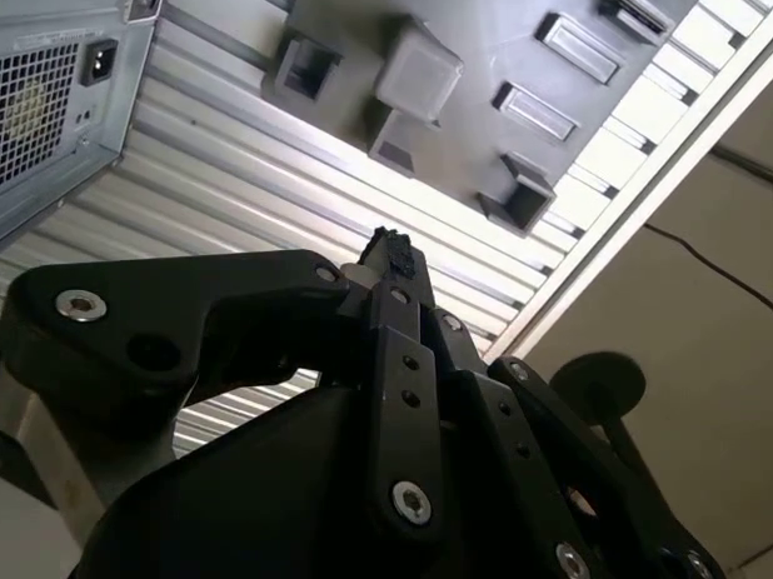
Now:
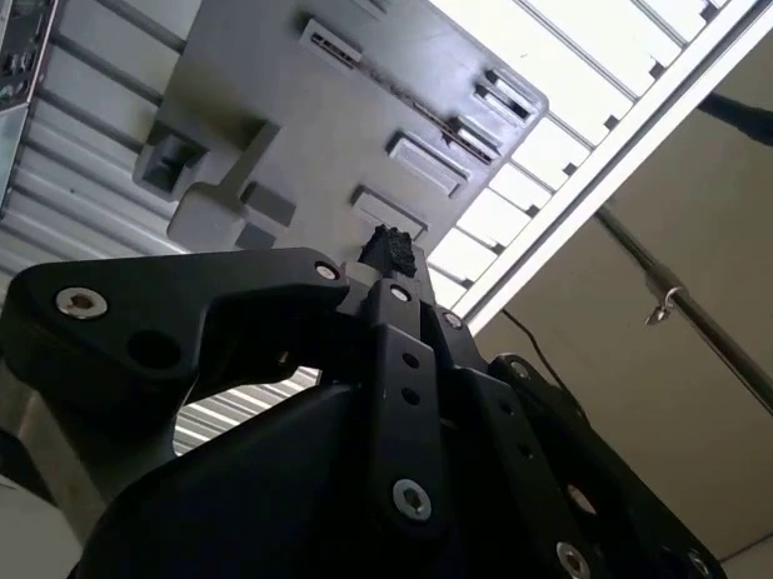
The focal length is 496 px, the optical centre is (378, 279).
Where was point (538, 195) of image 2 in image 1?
[699, 77]
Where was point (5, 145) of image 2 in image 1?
[128, 77]
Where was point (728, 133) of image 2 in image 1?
out of view
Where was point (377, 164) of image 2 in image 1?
[525, 56]
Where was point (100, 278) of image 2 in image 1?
on the gripper
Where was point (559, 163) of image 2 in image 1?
[725, 35]
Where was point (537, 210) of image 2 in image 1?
[693, 97]
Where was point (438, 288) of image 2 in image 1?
[580, 200]
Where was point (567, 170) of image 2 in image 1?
[733, 42]
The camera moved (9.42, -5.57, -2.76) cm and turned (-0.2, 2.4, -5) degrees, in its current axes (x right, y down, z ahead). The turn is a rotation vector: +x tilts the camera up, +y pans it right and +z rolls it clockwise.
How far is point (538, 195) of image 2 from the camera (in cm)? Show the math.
In image 1: (699, 77)
Lens distortion: small
Corrected for the turn = (699, 77) rotated by (0.2, -2.4, 5) degrees = (687, 107)
Disparity in x = 687 - 538 = 149 px
Pixels from centre = 687 - 378 = 309 px
Depth = (focal length * move right - pixels from centre * move ahead) / disparity = (496 * 9.42 - 309 * (-2.76)) / 149 = (4672.32 - (-852.84)) / 149 = 5525.16 / 149 = 37.1 cm
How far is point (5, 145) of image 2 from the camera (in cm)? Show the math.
In image 1: (128, 77)
Lens distortion: small
Corrected for the turn = (128, 77) rotated by (0.2, -2.4, 5) degrees = (120, 48)
Disparity in x = 120 - 5 = 115 px
Pixels from centre = 120 - 378 = -258 px
Depth = (focal length * move right - pixels from centre * move ahead) / disparity = (496 * 9.42 - (-258) * (-2.76)) / 115 = (4672.32 - 712.08) / 115 = 3960.24 / 115 = 34.4 cm
